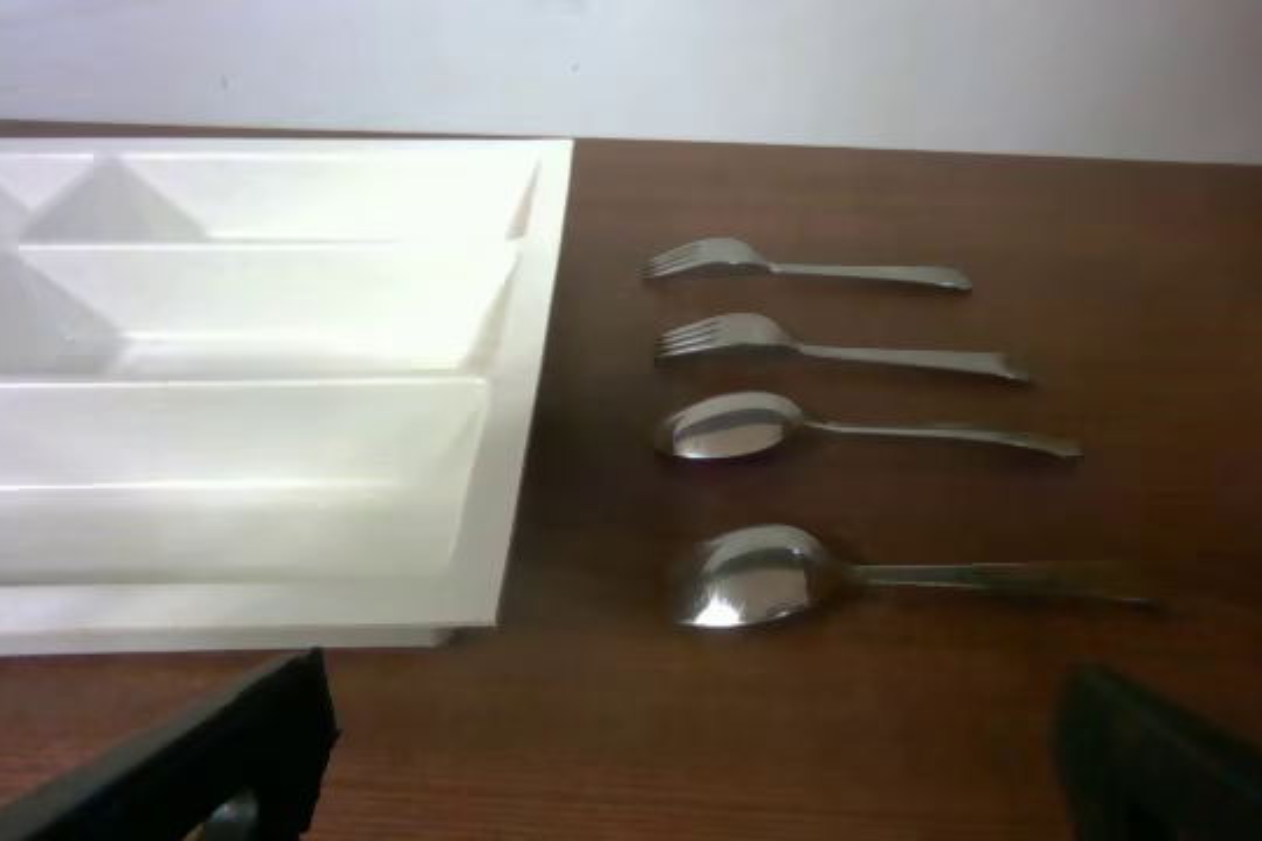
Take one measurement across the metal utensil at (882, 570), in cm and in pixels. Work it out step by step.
Real size: about 15.3 cm
Edges: (669, 580), (1064, 563)
Size in pixels = sqrt((1064 - 669)^2 + (580 - 563)^2) = 395 px
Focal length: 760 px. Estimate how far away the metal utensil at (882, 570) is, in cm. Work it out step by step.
Distance from the camera = focal length * real size / size in pixels = 760 * 15.3 / 395 = 29.4 cm
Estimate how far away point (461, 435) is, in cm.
30.5
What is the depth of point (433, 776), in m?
0.230
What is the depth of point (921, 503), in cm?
31.5
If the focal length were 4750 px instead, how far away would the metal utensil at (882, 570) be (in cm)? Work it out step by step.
Distance from the camera = focal length * real size / size in pixels = 4750 * 15.3 / 395 = 184.0 cm
